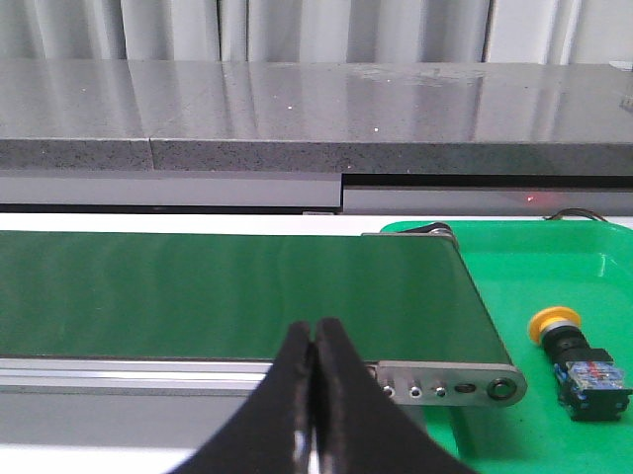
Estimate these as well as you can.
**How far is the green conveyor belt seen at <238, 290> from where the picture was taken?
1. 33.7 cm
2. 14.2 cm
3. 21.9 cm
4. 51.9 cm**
1

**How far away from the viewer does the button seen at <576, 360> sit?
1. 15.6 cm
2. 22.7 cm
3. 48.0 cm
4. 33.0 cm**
4

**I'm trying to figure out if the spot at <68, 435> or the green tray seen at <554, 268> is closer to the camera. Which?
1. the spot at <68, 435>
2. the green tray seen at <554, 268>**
1

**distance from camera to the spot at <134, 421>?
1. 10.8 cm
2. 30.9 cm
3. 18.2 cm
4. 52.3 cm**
2

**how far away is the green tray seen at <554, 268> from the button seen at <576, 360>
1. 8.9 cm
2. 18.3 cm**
2

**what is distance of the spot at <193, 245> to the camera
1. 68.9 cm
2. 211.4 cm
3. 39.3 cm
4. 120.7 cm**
3

